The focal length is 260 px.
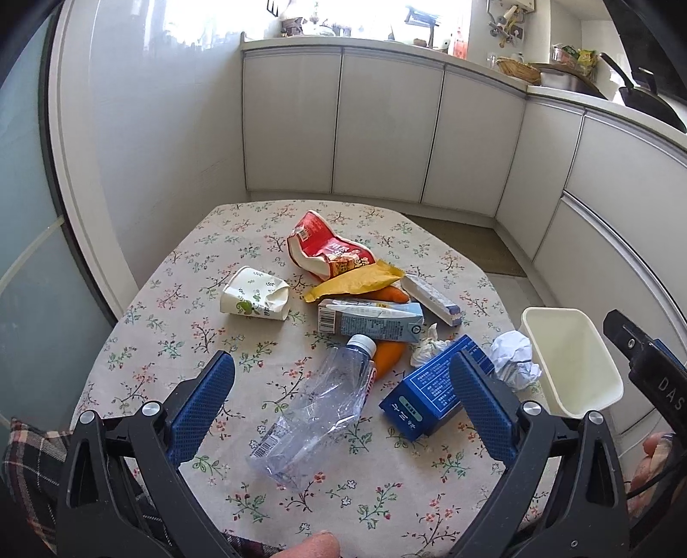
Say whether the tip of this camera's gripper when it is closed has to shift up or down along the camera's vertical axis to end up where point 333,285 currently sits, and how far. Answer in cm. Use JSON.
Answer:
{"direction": "up", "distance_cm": 2.9}

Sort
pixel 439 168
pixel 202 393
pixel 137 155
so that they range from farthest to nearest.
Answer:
pixel 439 168
pixel 137 155
pixel 202 393

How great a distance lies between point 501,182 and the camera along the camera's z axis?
1.023m

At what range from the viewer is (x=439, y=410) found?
213mm

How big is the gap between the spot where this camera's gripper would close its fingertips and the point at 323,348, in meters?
0.188

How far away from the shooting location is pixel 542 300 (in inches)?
31.92

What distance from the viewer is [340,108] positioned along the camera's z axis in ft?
2.887

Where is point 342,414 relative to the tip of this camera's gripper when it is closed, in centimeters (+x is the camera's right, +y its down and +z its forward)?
(-0.1, 8.4, 8.3)

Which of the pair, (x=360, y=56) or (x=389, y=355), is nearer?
(x=389, y=355)

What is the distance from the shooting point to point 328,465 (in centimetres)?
20.4

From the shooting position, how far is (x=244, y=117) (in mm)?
899

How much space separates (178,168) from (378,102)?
0.757 m

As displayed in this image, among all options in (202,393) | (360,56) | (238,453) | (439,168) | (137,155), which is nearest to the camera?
(202,393)

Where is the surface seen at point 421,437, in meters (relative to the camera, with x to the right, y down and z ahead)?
(0.079, 0.160, 0.229)

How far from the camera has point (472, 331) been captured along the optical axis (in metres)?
0.347

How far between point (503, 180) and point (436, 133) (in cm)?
40.4

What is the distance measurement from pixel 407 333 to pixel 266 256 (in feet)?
0.883

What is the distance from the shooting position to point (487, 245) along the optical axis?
3.518 feet

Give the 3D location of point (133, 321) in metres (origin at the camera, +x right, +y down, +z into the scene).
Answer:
(-0.310, 0.060, 0.295)

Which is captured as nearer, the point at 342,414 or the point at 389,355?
the point at 342,414

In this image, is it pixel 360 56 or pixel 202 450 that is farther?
pixel 360 56

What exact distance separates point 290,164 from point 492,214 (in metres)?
0.984

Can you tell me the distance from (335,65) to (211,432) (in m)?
1.125

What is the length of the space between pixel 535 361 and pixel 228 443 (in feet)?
1.368

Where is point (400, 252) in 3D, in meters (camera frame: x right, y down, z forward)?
(0.106, -0.054, 0.485)

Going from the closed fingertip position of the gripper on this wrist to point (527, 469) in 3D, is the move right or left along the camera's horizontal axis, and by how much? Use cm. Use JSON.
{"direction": "right", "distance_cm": 4.4}

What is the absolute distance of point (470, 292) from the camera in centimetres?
41.2
